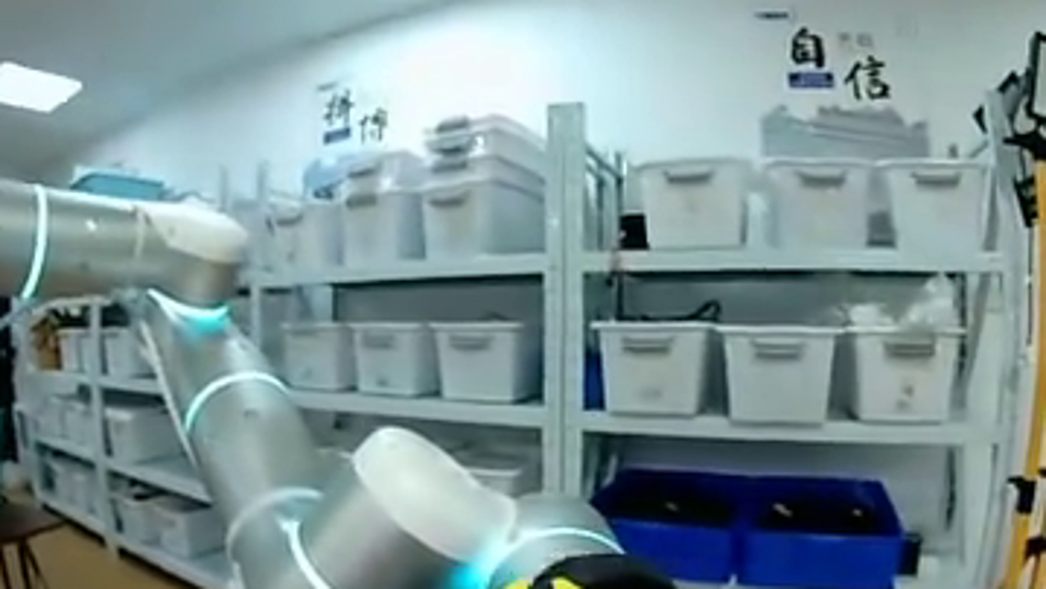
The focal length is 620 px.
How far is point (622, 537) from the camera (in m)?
1.528
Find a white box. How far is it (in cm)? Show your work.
Location: (490, 360)
Edges: (486, 322), (486, 400)
Size in pixels = 400 - 322 = 78 px
Physical size ~ 22.6 cm
Depth = focal length * physical size / size in pixels = 620 * 22.6 / 78 = 179.6 cm
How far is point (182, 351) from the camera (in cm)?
48.3
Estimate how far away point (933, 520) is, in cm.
167.5
